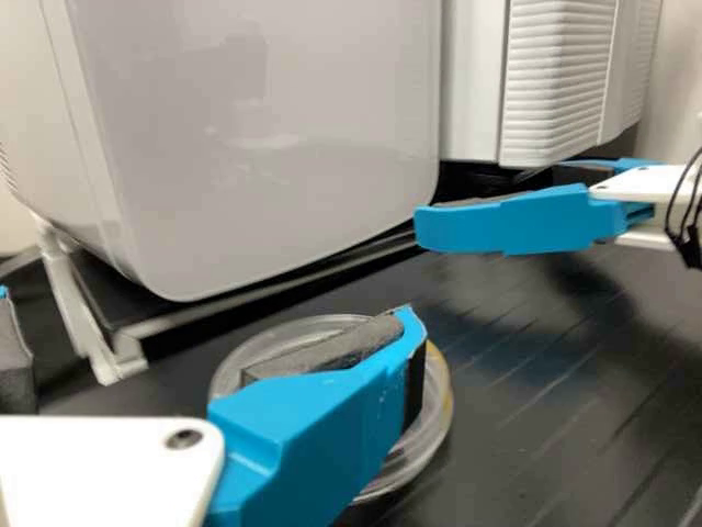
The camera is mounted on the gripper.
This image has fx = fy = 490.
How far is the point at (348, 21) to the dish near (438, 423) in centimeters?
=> 24.2 cm
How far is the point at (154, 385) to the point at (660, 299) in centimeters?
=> 26.5 cm
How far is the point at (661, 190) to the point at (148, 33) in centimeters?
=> 24.9 cm
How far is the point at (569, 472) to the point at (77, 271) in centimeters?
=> 33.4 cm
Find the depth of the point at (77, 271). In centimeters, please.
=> 35.5 cm
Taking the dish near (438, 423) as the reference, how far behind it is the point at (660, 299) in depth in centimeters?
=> 8.9 cm
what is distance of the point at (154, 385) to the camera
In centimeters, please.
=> 22.6 cm
